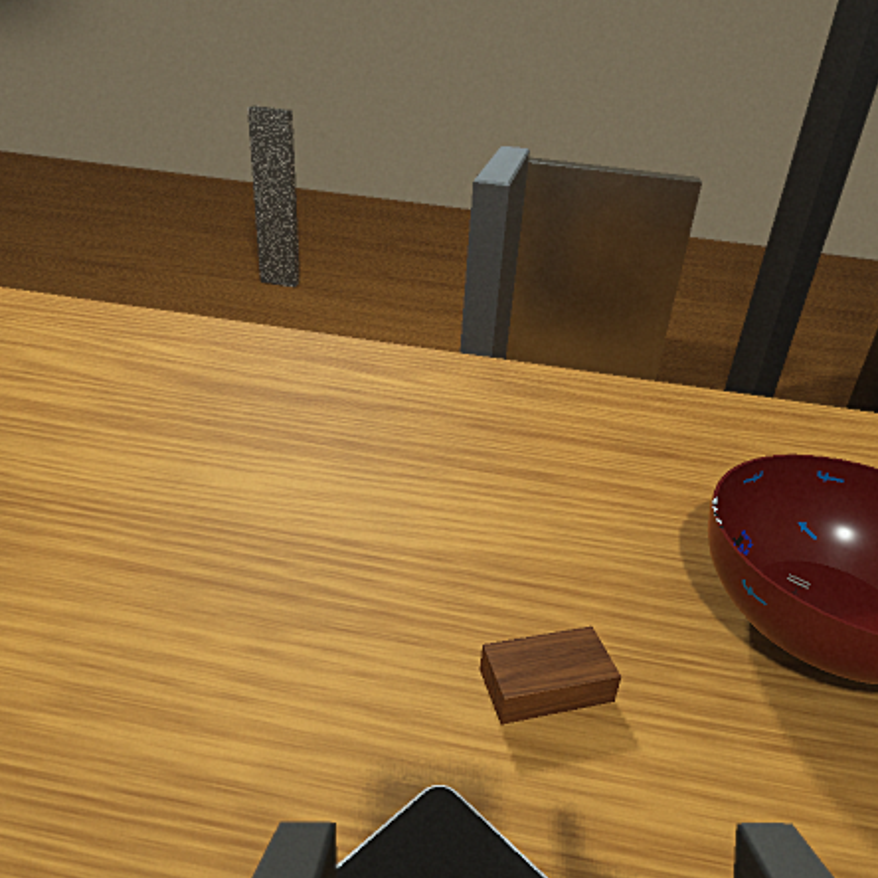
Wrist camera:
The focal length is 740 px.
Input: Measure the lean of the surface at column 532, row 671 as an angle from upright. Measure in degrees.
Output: 90
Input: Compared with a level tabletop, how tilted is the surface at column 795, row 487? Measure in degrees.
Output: 73
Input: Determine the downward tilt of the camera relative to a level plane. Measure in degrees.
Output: 31
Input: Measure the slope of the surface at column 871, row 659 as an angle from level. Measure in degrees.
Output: 78
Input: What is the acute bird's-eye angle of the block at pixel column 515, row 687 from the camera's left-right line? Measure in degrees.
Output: 14
